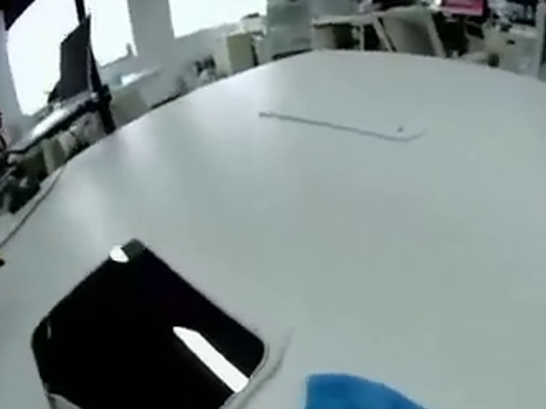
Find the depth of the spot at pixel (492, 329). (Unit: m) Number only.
0.174
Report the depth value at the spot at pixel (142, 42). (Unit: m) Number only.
4.529
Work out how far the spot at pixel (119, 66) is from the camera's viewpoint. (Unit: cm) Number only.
446.6
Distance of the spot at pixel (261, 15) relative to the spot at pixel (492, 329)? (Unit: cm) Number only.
485.7
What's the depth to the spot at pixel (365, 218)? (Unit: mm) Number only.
297
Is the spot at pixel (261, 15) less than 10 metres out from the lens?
Yes.
